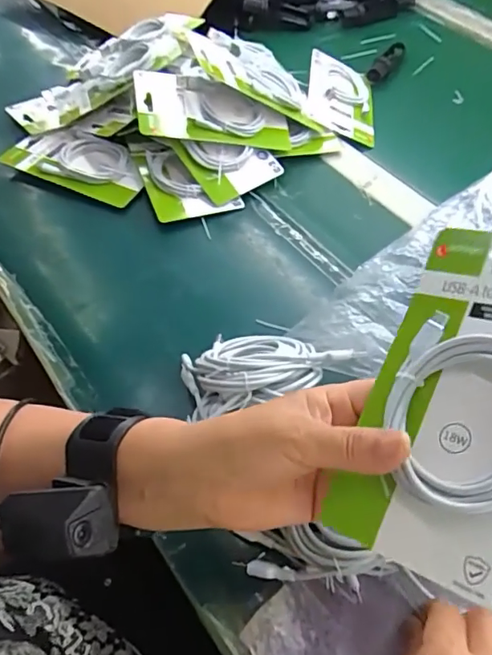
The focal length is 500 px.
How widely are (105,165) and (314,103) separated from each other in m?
0.29

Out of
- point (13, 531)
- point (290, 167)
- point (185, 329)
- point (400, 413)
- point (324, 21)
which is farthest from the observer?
point (324, 21)

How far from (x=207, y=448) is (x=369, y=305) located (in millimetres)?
188

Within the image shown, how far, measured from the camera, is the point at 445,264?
10.87 inches

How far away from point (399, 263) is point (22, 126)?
0.55m

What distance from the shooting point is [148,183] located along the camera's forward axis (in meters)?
0.64

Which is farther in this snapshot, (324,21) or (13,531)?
(324,21)

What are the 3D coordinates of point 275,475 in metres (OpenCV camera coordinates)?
(0.016, 0.072, 0.244)

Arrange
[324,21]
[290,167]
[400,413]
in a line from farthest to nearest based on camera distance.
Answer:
[324,21] → [290,167] → [400,413]

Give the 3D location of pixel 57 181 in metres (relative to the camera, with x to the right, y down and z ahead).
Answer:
(-0.218, -0.172, 0.623)

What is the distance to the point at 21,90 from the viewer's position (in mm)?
775

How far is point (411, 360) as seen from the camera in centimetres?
25.1

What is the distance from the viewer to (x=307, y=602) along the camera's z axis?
34.2cm

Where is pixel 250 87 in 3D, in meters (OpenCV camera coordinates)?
(0.008, -0.275, 0.587)

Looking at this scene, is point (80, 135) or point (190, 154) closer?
point (190, 154)

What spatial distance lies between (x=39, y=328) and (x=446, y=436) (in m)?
0.40

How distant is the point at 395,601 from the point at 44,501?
9.35 inches

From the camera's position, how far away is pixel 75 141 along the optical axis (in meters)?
0.66

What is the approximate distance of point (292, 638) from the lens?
330mm

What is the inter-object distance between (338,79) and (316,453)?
637mm

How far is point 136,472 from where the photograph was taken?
0.901 ft

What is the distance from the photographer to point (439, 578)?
206 mm

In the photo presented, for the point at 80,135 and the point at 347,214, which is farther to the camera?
the point at 80,135
